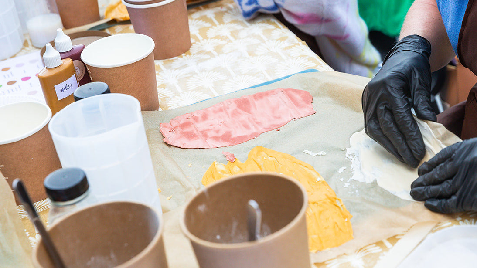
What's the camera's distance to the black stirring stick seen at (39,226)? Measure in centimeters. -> 49.6cm
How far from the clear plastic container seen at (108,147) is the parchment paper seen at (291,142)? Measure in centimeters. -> 24.8cm
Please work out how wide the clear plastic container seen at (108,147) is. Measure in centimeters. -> 8.9cm
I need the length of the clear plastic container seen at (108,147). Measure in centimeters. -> 13.6cm
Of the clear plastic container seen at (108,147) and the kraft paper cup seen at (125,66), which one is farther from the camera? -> the kraft paper cup
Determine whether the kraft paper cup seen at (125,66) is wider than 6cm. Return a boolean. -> true
